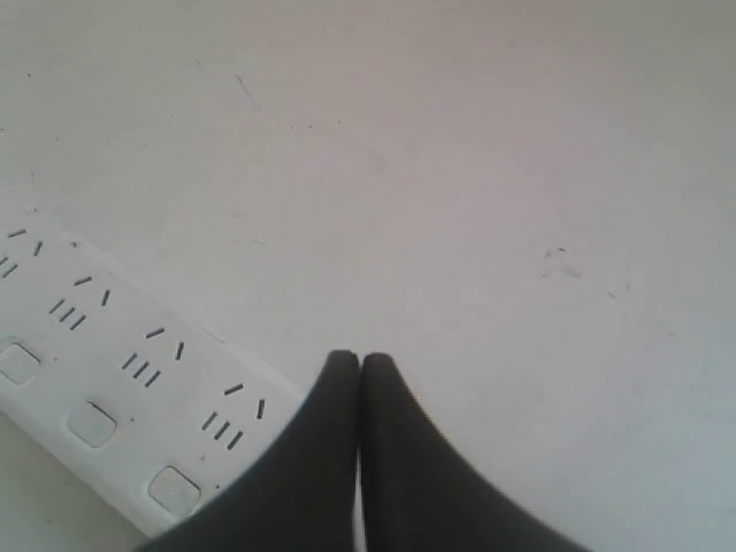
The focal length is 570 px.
Operator: Out of pixel column 644, row 303 and pixel column 599, row 46, which one is the farther away?
Robot: Pixel column 599, row 46.
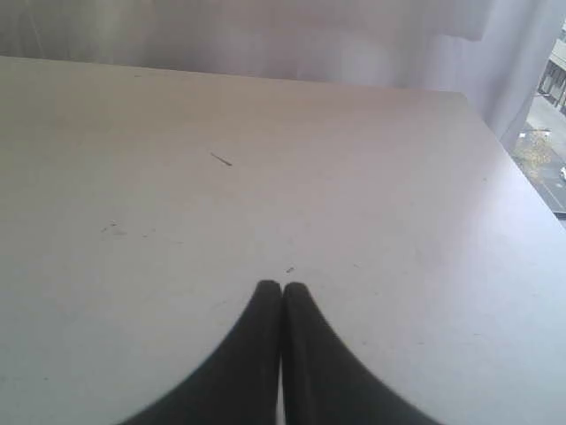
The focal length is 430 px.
Operator: Out of pixel column 363, row 281 and pixel column 176, row 69, which one is the farther away?
Robot: Pixel column 176, row 69.
